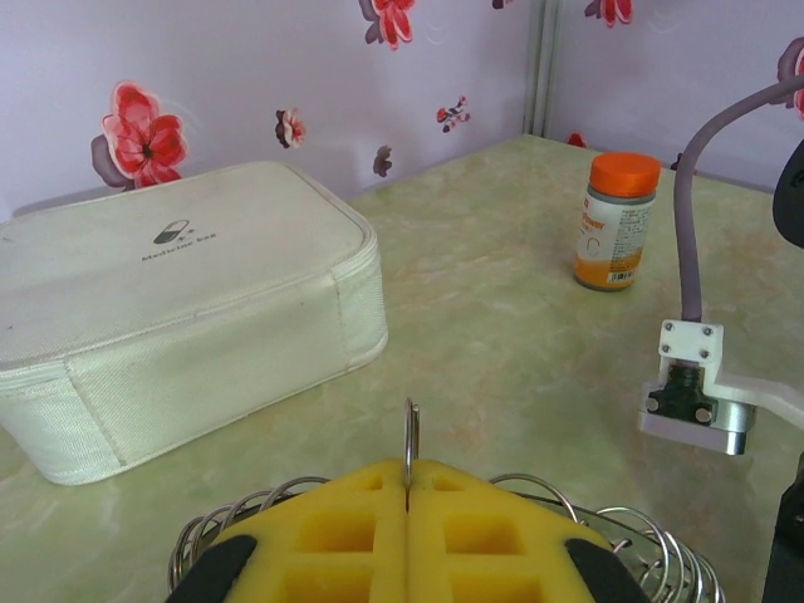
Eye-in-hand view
Q: Looking at the frame, which way is the bottle from the white rounded fabric case at (171, 308), up or down?
A: Up.
Q: Is the white rounded fabric case at (171, 308) to the left or right of the bottle in the image?
A: Left.
Q: Check this for me: is the bottle narrower than 20 mm?
A: No.
